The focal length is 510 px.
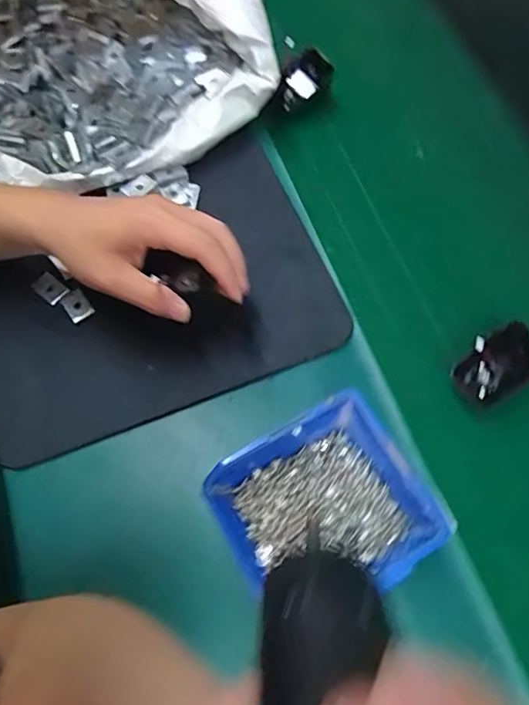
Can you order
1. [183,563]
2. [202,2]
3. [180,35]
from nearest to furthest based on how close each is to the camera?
[183,563]
[202,2]
[180,35]

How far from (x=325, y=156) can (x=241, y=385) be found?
260 mm

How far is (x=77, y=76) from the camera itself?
1.663ft

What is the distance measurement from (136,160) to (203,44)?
0.473ft

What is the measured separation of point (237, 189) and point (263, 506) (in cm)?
28.7

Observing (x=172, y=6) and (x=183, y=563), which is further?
(x=172, y=6)

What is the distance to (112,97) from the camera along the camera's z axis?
1.628ft

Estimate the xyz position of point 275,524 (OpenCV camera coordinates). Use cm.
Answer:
(0.8, 11.6, 34.0)

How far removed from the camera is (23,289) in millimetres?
431

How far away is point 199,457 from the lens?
0.386 m

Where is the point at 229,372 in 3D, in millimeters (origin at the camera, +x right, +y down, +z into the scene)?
(-28, 16, 407)

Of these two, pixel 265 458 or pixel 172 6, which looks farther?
pixel 172 6

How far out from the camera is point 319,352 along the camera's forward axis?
417 mm

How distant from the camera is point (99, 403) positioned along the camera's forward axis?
407 millimetres

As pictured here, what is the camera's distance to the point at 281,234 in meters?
0.463

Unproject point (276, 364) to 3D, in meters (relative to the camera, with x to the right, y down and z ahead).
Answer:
(0.010, 0.010, 0.410)

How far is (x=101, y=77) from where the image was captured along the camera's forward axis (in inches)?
19.81

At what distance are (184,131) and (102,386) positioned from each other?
0.248 meters

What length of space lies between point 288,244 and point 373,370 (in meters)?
0.138

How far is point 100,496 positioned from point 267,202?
29.1 centimetres

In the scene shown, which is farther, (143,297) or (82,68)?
(82,68)

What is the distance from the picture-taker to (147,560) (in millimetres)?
350

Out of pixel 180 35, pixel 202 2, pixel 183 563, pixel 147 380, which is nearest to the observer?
pixel 183 563
